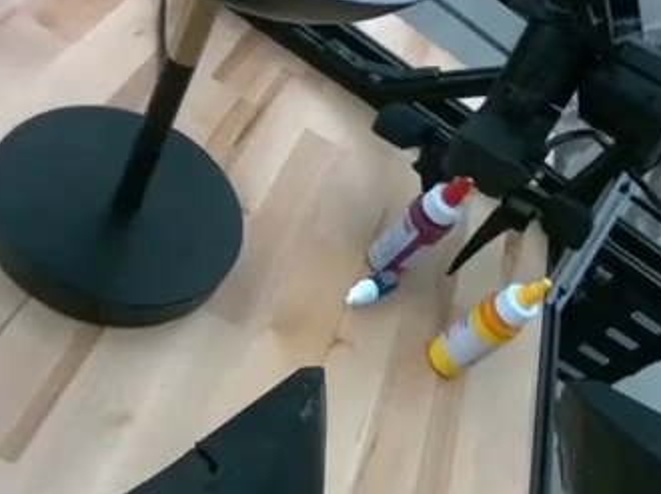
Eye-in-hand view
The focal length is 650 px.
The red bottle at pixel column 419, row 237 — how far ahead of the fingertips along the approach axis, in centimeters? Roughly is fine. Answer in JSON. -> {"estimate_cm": 37}
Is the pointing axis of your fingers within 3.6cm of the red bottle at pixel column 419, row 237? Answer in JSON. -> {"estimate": false}
